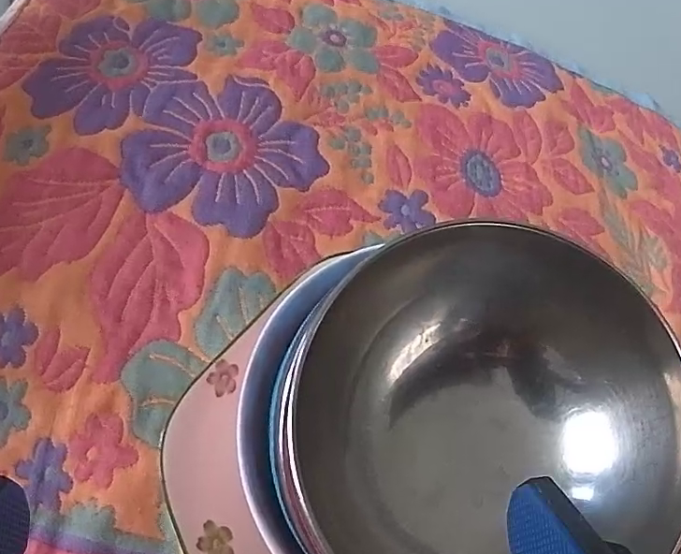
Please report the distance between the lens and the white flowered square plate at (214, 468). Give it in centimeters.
The white flowered square plate at (214, 468) sits 18.6 centimeters from the camera.
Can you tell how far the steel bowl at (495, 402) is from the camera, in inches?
The steel bowl at (495, 402) sits 6.7 inches from the camera.
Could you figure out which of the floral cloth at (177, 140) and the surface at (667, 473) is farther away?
Ranking the floral cloth at (177, 140) and the surface at (667, 473) by depth, the farther comes out as the floral cloth at (177, 140).
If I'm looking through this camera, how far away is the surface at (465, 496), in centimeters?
The z-distance from the camera to the surface at (465, 496) is 15.6 centimeters.
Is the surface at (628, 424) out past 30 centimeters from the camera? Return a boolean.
false
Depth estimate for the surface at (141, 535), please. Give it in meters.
Relative to the camera, the surface at (141, 535) sits at a depth of 0.208 meters.
